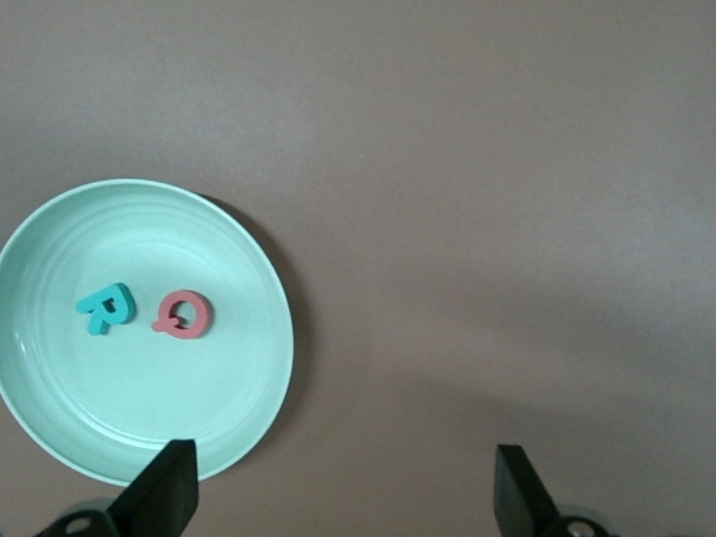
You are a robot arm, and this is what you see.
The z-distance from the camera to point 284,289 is 33.7 centimetres.
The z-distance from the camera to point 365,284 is 33.3 centimetres.
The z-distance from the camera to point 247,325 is 33.6 centimetres.
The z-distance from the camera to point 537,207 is 31.9 centimetres.
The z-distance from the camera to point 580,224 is 31.8 centimetres.
